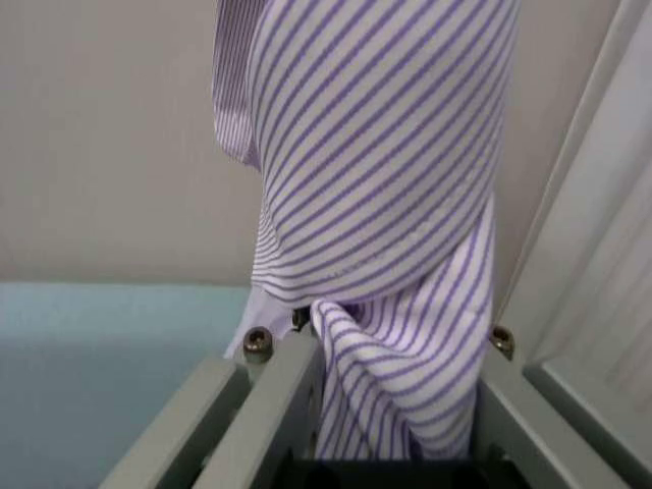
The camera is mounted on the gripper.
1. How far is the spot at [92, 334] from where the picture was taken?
The spot at [92, 334] sits about 556 mm away.
